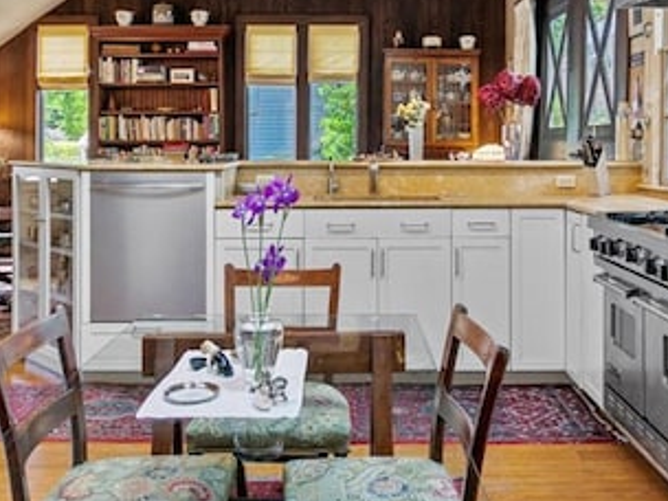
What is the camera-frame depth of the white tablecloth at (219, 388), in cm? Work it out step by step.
Opposite edges: (143, 400), (303, 396)
Real span across the view ≈ 32.5 cm
Span in the image = √((303 - 143)² + (400 - 396)²) = 160 px
Focal length ≈ 800 px
Depth = focal length · real span / span in the image = 800 · 32.5 / 160 = 162.5 cm
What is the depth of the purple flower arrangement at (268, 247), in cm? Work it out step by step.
Opposite edges: (287, 176), (258, 318)
Real span across the view ≈ 31.7 cm
Span in the image = √((287 - 258)² + (318 - 176)²) = 145 px
Depth = focal length · real span / span in the image = 800 · 31.7 / 145 = 174.9 cm
